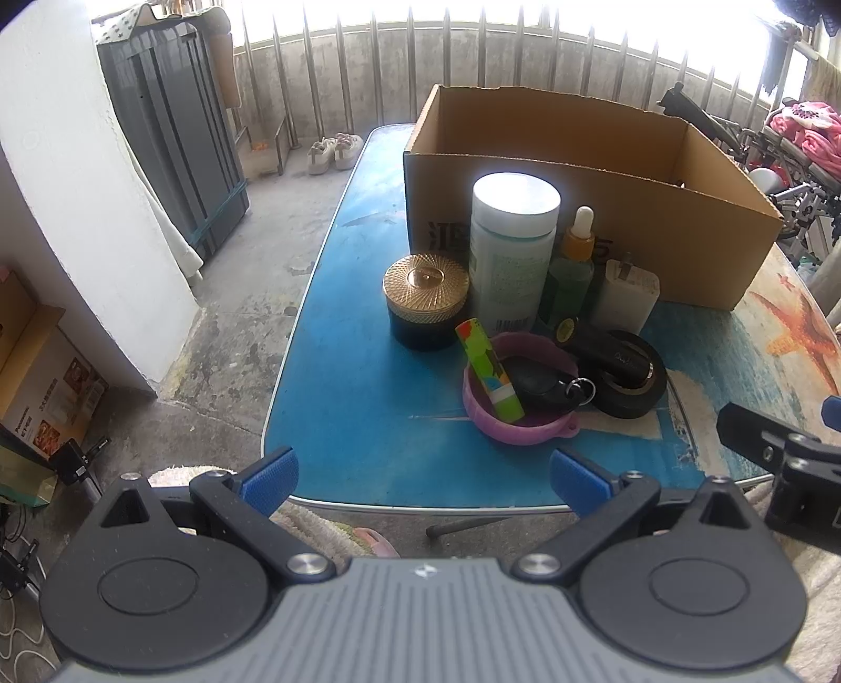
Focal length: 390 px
3 centimetres: is the gold ribbed lid wider than that?
Answer:
yep
Quick one: depth of the tall white canister in cm? Round it.
Answer:
19 centimetres
